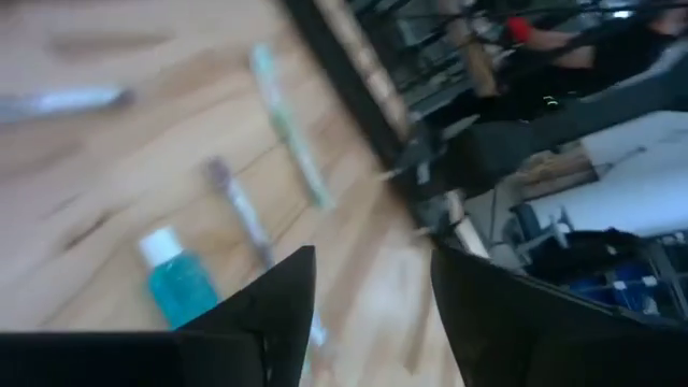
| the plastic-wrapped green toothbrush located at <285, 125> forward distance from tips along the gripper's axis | 0.290 m |
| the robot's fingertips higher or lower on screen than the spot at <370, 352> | higher |
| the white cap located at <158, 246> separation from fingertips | 0.191 m |
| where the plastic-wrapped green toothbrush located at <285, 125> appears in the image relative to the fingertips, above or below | above |
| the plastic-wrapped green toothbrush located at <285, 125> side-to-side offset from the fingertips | left by 0.078 m |
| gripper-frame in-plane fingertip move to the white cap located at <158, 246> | left by 0.140 m / down by 0.059 m |
